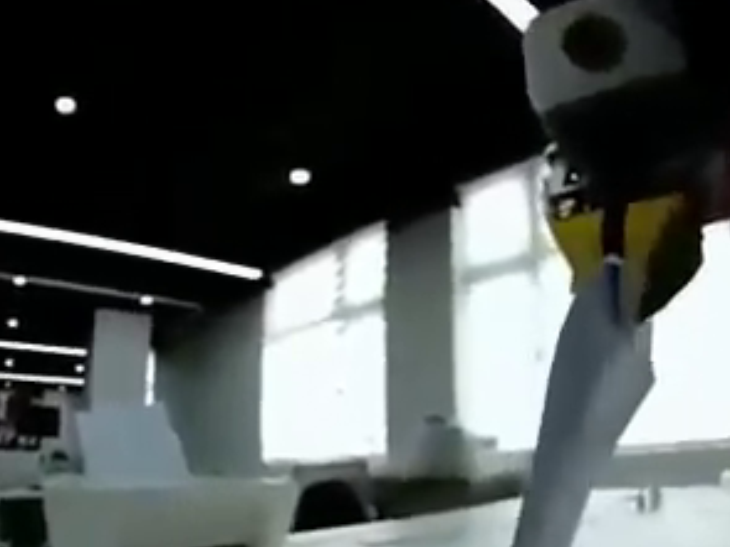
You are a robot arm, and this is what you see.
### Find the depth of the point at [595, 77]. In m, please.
0.21

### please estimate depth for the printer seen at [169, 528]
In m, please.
0.70

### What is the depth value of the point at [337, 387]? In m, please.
4.00

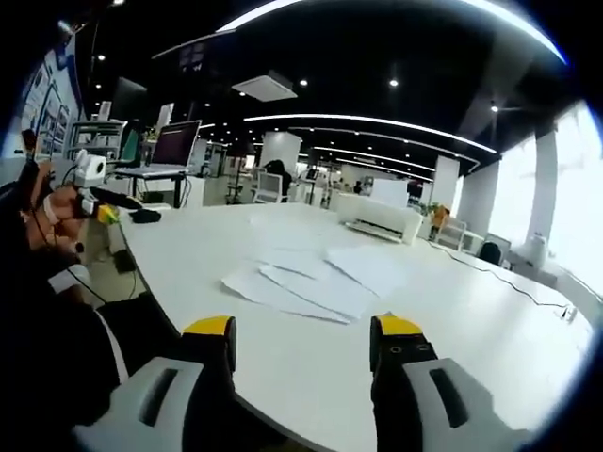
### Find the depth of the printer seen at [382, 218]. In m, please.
0.88

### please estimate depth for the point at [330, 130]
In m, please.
5.14

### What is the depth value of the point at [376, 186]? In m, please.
1.15

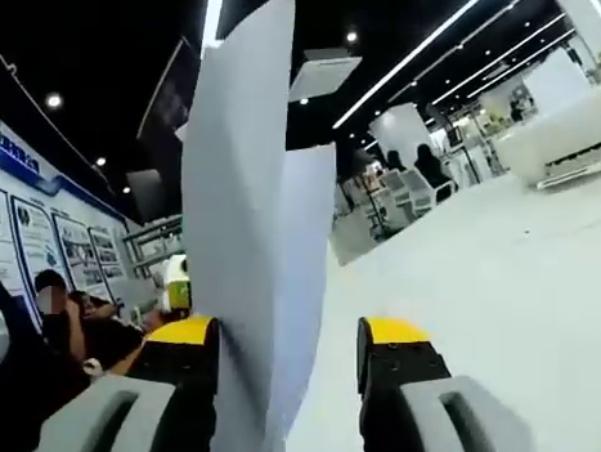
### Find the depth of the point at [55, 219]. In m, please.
1.94

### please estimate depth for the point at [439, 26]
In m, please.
2.80

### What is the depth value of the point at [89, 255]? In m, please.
2.62

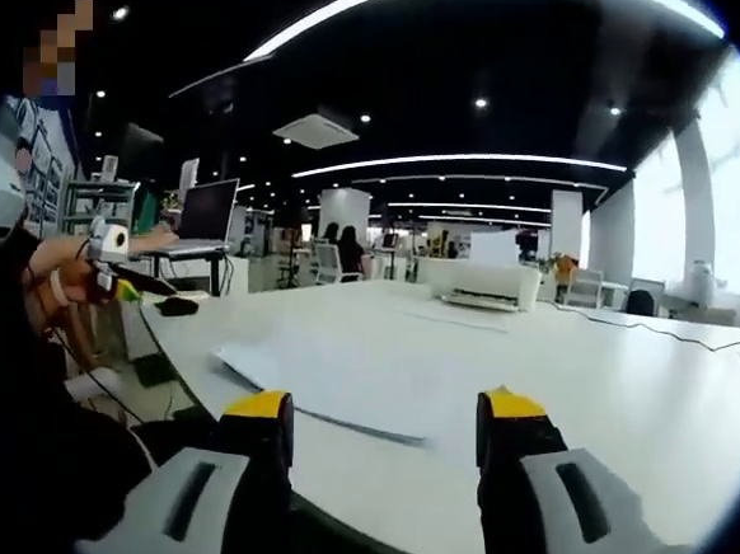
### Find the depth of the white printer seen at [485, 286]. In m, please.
0.90

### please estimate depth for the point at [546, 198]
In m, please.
4.96

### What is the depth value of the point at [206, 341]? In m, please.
0.40

